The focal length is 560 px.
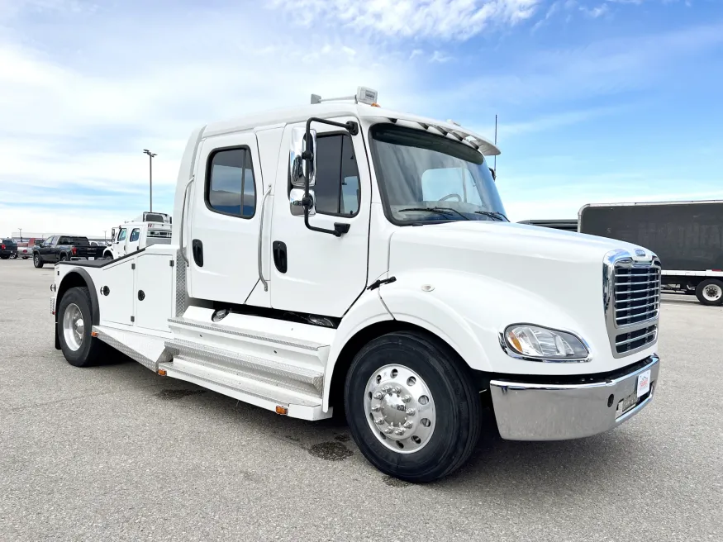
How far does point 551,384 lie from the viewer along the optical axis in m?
3.02

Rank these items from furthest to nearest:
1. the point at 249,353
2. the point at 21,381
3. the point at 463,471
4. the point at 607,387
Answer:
the point at 21,381 > the point at 249,353 > the point at 463,471 > the point at 607,387

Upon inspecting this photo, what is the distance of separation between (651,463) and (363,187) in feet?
9.11

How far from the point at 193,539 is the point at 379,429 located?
4.11ft

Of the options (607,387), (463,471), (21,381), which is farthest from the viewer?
(21,381)

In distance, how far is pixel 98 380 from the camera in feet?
19.3

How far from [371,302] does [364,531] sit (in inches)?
52.7

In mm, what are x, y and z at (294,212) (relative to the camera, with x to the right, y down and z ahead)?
(-474, -413, 3941)

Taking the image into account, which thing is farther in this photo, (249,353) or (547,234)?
(249,353)

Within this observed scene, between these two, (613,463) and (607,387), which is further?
(613,463)

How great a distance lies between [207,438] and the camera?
417cm

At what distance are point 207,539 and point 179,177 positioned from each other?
11.5ft

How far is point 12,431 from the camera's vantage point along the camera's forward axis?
167 inches

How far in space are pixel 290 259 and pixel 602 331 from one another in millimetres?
2249

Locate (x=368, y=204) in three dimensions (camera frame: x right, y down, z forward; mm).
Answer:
(51, -454, 3803)

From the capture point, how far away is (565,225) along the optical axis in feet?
73.3

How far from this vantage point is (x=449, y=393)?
3182 mm

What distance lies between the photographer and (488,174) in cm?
473

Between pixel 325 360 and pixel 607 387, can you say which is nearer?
pixel 607 387

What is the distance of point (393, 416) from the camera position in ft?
11.2

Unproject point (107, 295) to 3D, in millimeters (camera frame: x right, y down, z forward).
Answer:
(-2761, 264, 6039)

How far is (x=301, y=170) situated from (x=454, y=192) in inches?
48.5

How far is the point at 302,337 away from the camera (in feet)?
13.6
